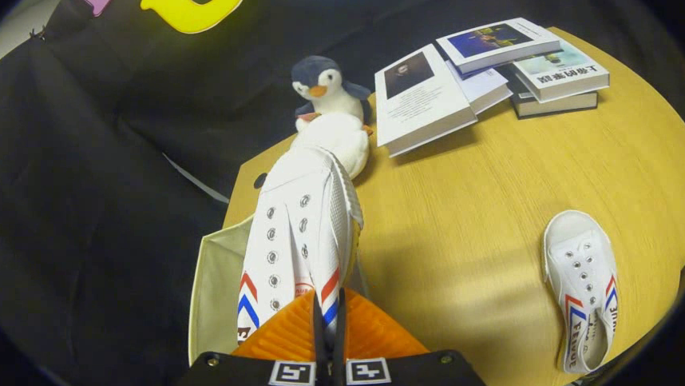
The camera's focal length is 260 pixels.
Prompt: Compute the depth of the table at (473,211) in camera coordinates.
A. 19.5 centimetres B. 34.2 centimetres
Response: B

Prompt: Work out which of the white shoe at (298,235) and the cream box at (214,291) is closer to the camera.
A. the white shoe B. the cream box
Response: A

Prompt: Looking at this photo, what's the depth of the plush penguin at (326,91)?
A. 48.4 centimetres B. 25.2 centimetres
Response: A

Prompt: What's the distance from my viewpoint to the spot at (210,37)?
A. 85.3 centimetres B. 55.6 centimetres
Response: B

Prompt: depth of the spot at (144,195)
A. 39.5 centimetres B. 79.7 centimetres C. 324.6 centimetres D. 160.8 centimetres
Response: B

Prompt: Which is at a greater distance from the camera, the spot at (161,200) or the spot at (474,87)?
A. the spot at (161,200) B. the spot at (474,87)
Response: A

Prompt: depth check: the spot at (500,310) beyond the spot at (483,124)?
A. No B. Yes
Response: A

